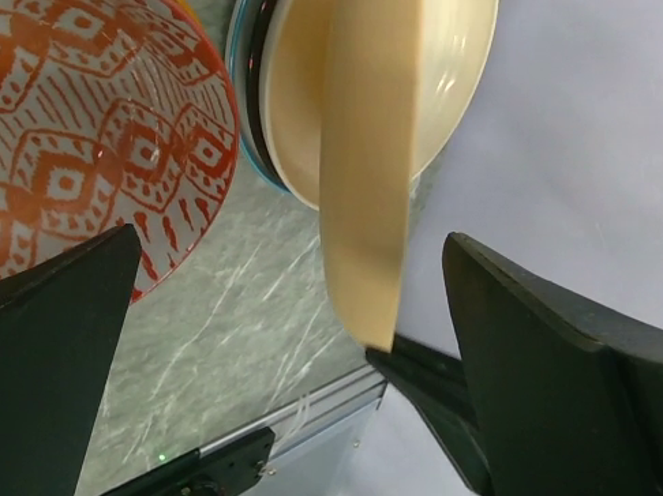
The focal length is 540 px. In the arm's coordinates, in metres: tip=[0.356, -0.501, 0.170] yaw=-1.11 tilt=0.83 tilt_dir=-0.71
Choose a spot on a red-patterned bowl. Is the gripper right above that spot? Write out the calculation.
Red-patterned bowl: at (55, 102)
Spot straight below the gripper: (224, 195)
Offset right in the image ≈ -0.027 m
Offset up in the image ≈ 0.025 m
Image right, in the arm's axes = (cos(yaw), sin(yaw)) = (cos(-1.11), sin(-1.11)) = (0.445, -0.896)
Image up, in the arm's axes = (-sin(yaw), cos(yaw)) = (0.896, 0.445)
Move = offset right × image right + offset up × image up = -0.027 × (0.445, -0.896) + 0.025 × (0.896, 0.445) = (0.010, 0.035) m
Goal = tip + move = (0.356, -0.501) + (0.010, 0.035) = (0.366, -0.466) m
Length of the move = √(0.010² + 0.035²) = 0.036 m
Lined up (within 0.02 m)? 0.036 ≥ 0.02, so no
